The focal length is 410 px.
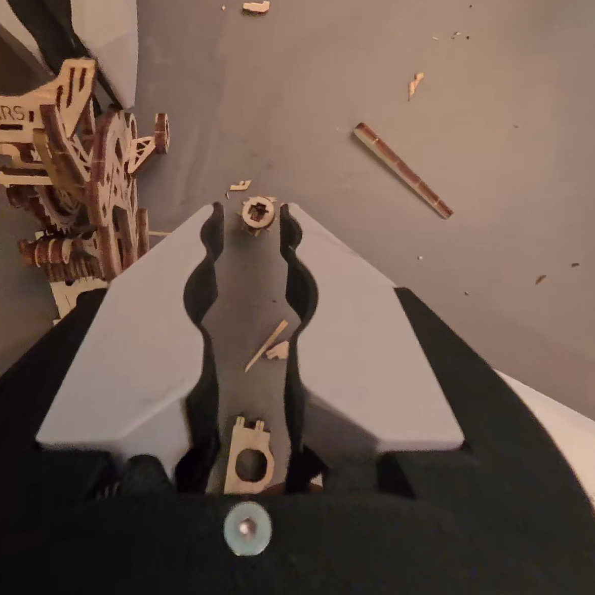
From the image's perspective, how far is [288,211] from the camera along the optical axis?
0.404 feet

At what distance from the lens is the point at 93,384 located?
70 mm

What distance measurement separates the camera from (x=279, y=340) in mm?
173

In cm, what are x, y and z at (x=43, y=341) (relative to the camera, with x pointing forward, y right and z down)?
(7.6, -5.0, 0.8)

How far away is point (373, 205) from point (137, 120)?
0.349 feet

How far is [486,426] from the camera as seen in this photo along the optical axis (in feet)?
0.238

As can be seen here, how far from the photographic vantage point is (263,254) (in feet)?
0.555

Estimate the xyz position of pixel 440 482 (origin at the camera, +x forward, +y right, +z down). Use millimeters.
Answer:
(65, 20, 25)

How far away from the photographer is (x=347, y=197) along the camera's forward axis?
0.558 feet

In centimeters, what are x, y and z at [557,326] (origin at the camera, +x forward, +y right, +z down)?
(18.1, 10.3, 0.9)

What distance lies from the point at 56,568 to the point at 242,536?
0.022 meters

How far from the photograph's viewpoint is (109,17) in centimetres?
10.3

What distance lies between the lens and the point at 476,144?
6.78 inches

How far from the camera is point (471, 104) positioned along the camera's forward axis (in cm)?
17.0

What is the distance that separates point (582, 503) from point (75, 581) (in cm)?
6.6
